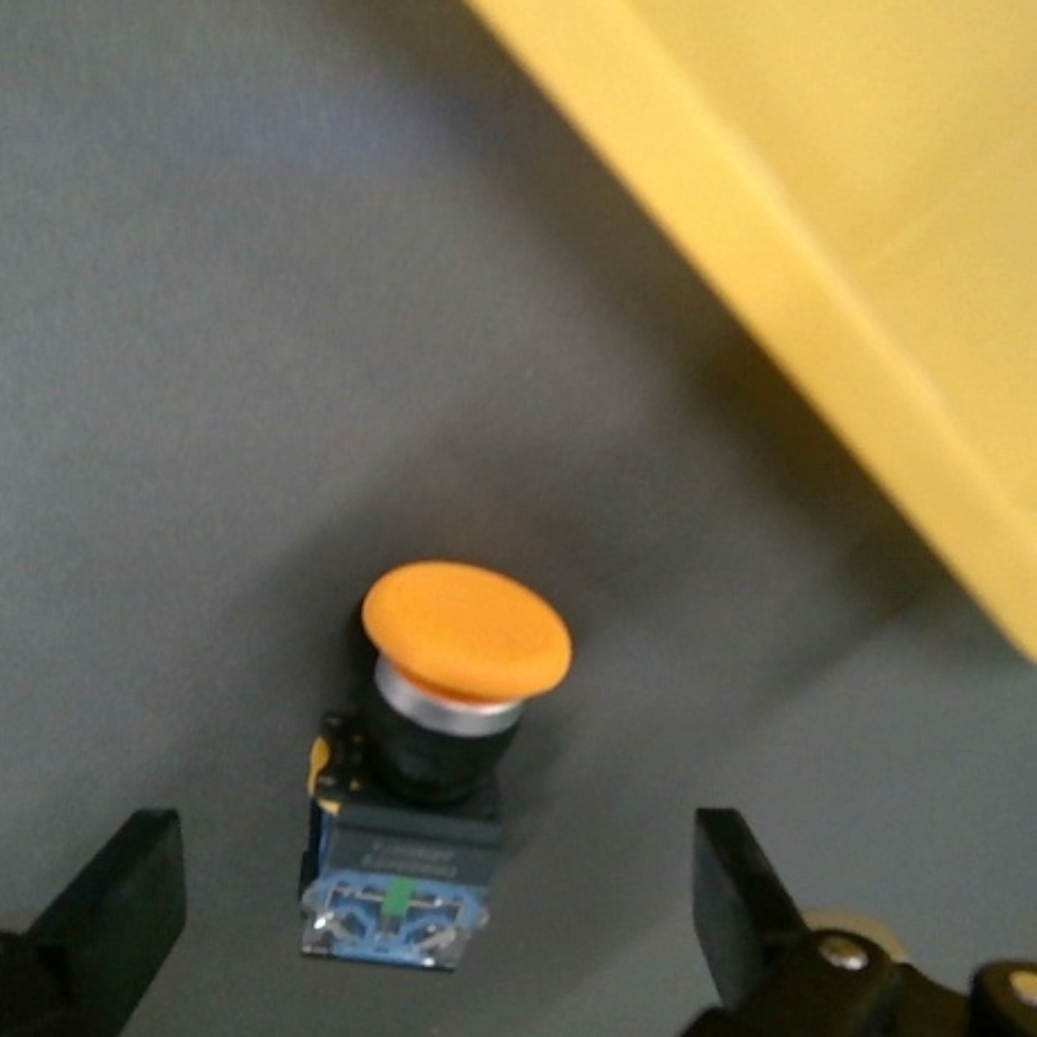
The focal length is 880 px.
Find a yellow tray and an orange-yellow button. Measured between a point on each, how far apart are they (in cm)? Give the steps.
Yellow tray: pixel (931, 188), depth ~ 16.0 cm
Orange-yellow button: pixel (459, 629), depth ~ 16.0 cm
Difference in the image plane ~ 11.9 cm
Depth difference = 16.0 - 16.0 = 0.0 cm
Straight-line distance = sqrt(difference in the image plane**2 + depth difference**2) = sqrt(11.9**2 + 0.0**2) = 11.9 cm
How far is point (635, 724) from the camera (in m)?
0.197
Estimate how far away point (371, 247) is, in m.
0.152
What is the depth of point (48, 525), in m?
0.163
